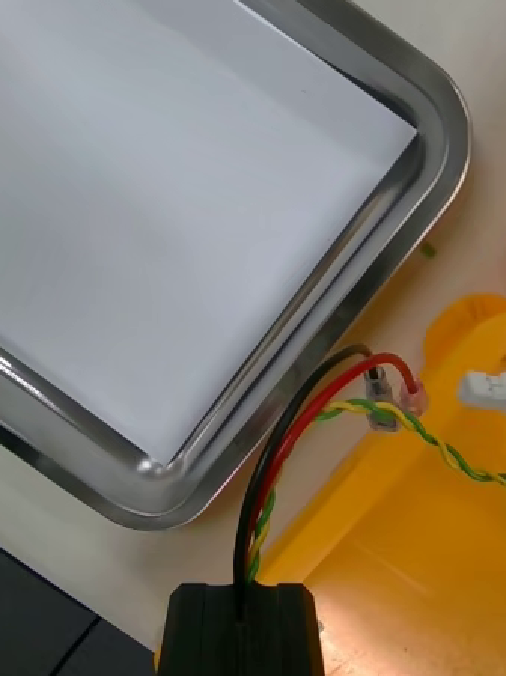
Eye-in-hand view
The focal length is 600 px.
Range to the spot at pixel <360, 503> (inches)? 10 inches
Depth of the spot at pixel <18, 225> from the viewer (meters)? 0.29 meters
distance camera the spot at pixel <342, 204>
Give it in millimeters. 274 millimeters
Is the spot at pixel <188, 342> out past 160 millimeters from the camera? Yes
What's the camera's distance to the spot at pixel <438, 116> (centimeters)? 23 centimeters
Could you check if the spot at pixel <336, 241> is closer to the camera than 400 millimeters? Yes
